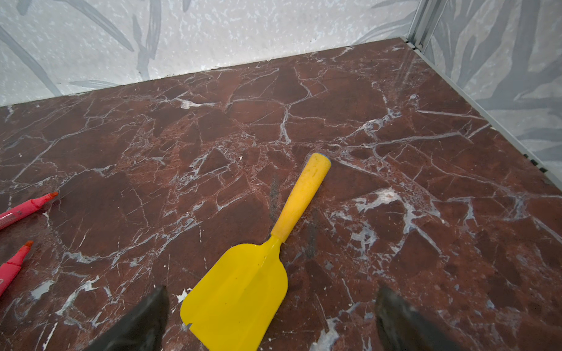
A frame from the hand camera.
Query: Where in the image do you see a yellow spatula, and how far from the camera (in metres)?
Result: (301, 196), 0.222 meters
Query: Does this frame include the marble floor?
Result: yes
